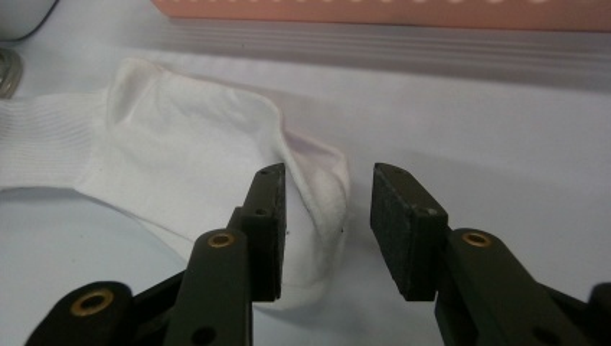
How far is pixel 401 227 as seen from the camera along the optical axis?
0.078 meters

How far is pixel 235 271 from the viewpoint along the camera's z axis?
60 mm

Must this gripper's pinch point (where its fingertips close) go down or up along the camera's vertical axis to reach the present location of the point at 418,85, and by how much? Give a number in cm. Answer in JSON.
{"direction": "up", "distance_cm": 4.8}

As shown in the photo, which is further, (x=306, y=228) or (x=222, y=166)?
(x=222, y=166)

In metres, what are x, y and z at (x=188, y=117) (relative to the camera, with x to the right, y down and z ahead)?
(-0.064, -0.030, 0.171)

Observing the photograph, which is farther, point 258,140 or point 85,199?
point 85,199

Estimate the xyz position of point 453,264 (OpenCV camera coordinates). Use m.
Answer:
(0.031, 0.019, 0.065)

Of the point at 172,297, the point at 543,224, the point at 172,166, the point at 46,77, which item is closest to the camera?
the point at 172,297

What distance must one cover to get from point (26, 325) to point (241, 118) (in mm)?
159

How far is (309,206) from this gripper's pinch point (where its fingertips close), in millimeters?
11

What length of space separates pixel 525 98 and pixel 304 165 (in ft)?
0.318

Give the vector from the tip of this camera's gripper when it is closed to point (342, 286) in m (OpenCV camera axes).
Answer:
(0.006, 0.039, 0.013)

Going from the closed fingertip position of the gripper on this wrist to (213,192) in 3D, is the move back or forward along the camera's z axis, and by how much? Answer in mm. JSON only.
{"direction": "forward", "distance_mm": 41}

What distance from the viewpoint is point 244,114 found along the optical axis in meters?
0.157

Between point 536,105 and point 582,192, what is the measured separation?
0.126 ft

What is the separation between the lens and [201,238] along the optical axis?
7.0cm

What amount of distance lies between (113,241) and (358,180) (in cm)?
13.5

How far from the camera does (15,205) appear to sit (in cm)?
20.5

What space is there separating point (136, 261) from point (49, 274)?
0.060 metres

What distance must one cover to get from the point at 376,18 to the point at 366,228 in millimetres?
108

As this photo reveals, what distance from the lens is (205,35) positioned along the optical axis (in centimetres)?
20.8

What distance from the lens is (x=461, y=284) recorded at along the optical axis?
6.1 centimetres

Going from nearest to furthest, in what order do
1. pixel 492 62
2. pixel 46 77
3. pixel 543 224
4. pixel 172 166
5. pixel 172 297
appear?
pixel 172 297, pixel 543 224, pixel 492 62, pixel 172 166, pixel 46 77

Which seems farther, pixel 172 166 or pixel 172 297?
pixel 172 166

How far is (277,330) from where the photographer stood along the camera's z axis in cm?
12.6

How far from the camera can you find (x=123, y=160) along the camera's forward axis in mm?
179

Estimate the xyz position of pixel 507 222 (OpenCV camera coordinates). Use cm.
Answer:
(7.6, 1.9, 11.6)
